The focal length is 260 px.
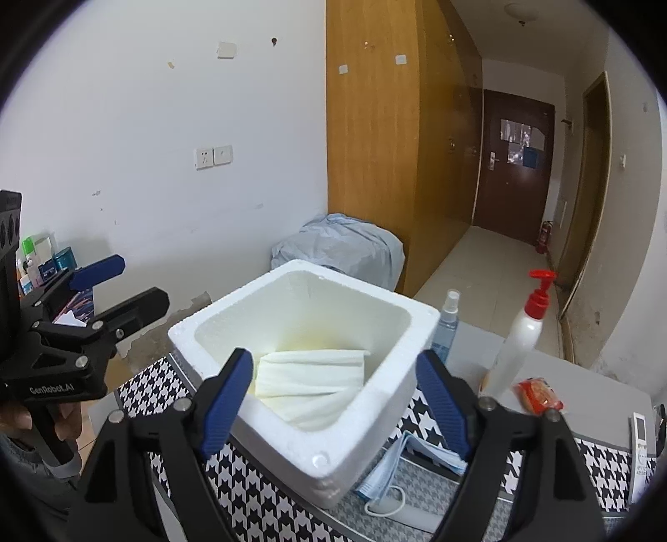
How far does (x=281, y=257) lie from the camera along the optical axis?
130.9 centimetres

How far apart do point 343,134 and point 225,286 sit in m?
1.075

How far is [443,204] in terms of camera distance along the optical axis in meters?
1.763

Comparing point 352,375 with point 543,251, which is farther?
point 543,251

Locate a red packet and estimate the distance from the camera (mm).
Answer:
(540, 394), 252 mm

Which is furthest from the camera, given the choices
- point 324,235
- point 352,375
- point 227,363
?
point 324,235

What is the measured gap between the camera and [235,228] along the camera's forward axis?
3.771 feet

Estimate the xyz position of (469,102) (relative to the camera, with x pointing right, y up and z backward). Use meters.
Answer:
(1.319, 1.764, -1.759)

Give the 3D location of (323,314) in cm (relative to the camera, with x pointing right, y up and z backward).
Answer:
(-1.2, -3.5, -29.0)

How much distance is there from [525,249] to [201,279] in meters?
3.461

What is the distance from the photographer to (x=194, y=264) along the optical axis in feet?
3.397

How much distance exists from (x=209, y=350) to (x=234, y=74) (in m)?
1.201

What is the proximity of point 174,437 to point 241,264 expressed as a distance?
1.276m

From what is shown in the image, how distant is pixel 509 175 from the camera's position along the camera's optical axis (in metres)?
2.611

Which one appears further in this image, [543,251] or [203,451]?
[543,251]

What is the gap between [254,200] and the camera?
1176 millimetres

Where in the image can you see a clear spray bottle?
(446,325)

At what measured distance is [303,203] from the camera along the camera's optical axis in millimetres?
1445

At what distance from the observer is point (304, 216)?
1.495 meters

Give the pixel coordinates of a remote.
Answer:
[638,454]
